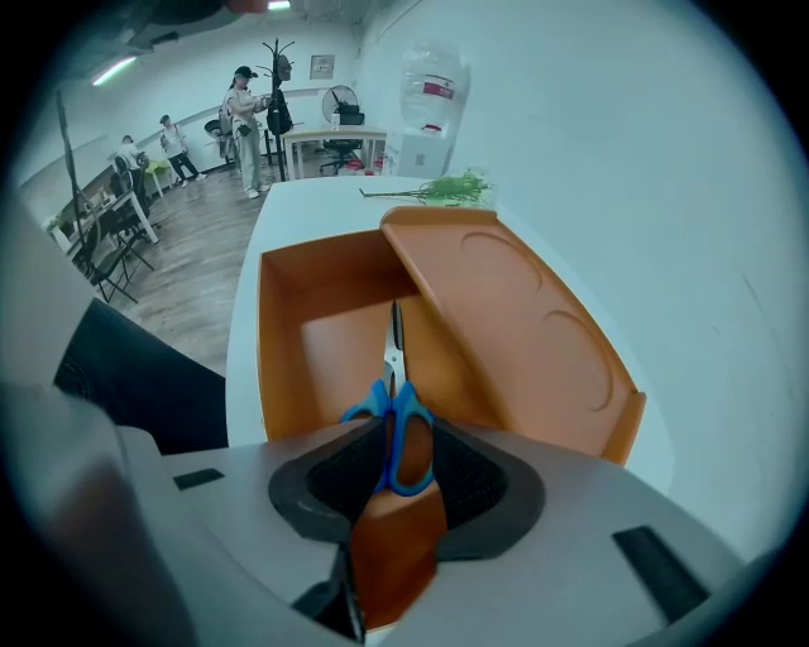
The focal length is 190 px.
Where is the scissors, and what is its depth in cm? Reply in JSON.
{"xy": [386, 398], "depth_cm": 12.9}
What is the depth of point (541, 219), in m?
0.523
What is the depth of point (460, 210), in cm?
17.1
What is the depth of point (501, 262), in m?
0.155
